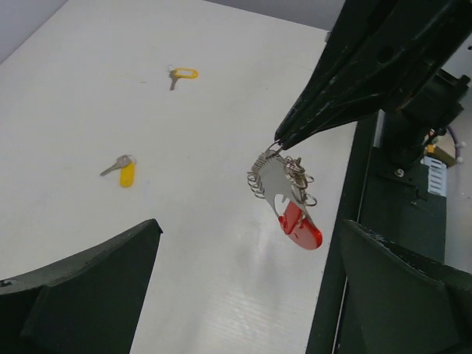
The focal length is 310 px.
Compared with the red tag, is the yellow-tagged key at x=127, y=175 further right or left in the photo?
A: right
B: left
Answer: B
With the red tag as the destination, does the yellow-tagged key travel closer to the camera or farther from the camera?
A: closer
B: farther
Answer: A
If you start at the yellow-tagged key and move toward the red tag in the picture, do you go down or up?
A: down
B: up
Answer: A
